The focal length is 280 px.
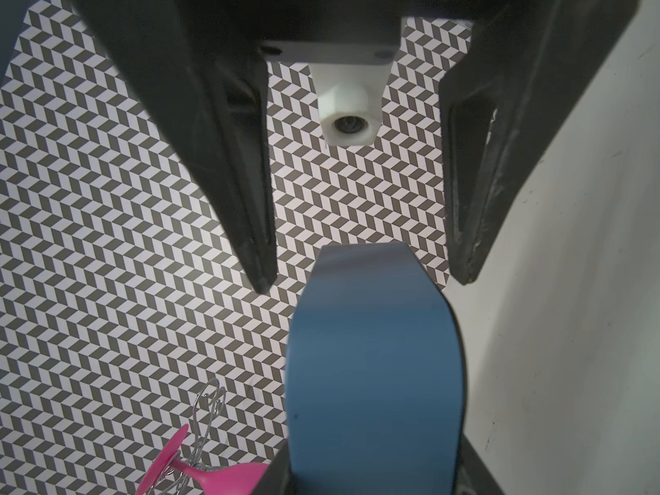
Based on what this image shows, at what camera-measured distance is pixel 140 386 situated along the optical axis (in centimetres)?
58.9

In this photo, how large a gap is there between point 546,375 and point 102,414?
77.1 centimetres

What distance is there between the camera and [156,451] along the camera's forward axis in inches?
23.27

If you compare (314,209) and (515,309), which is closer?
(515,309)

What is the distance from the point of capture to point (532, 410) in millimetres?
204

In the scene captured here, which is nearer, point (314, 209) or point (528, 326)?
point (528, 326)

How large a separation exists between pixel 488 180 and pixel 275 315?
0.552 metres

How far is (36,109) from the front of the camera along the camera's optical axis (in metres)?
0.571

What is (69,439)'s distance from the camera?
23.29 inches

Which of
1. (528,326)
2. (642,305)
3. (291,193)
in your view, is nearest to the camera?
(642,305)

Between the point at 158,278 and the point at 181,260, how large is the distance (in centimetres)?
5.8

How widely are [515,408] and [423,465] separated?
221 mm

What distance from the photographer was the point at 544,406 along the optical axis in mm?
194

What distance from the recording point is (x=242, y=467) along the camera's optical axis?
0.311 meters

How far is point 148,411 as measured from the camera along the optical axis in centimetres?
59.1

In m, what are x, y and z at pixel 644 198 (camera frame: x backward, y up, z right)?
(-0.170, 0.031, 0.211)

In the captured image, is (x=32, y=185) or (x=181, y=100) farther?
(x=32, y=185)

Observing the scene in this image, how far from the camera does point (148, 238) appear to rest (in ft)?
1.898

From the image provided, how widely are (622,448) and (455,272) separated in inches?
6.12

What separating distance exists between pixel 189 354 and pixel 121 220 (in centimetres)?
28.3

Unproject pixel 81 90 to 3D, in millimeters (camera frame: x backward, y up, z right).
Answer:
(-565, 277, -467)

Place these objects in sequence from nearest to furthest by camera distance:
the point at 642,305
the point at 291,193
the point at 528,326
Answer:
1. the point at 642,305
2. the point at 528,326
3. the point at 291,193

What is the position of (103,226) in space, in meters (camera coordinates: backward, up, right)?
(-0.580, 0.039, -0.443)
